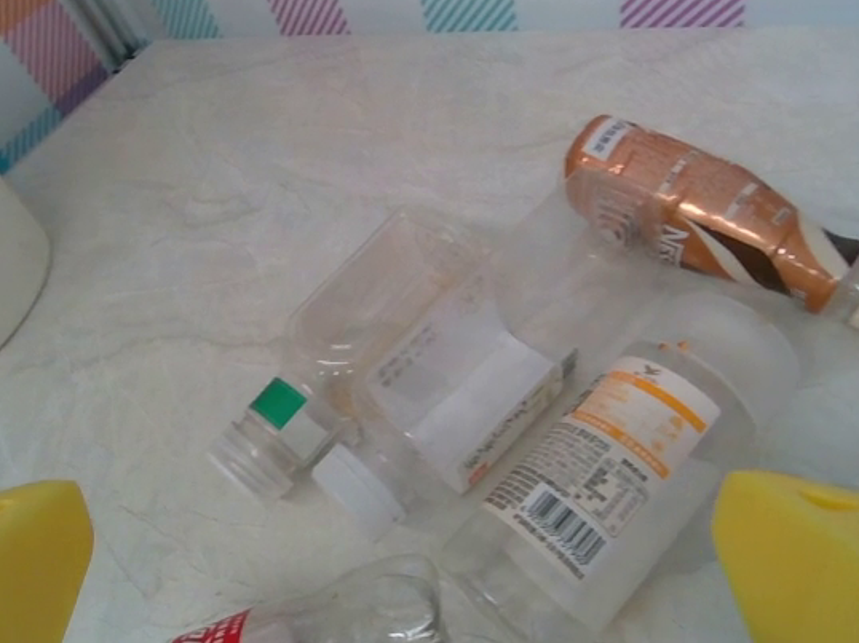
How far must the jaws travel forward to reach the level of the brown bottle seen at column 700, row 206? In mm, please. 205
The red-labelled bottle seen at column 318, row 623 vs the green tag, closer to tool tip? red-labelled bottle
do i go right to grab the orange-labelled bottle seen at column 636, row 463? Yes.
If I'm looking through this camera, how far away is the orange-labelled bottle seen at column 636, row 463? In mm, please. 217
The brown bottle seen at column 700, row 206, left of the hand or right of it? right
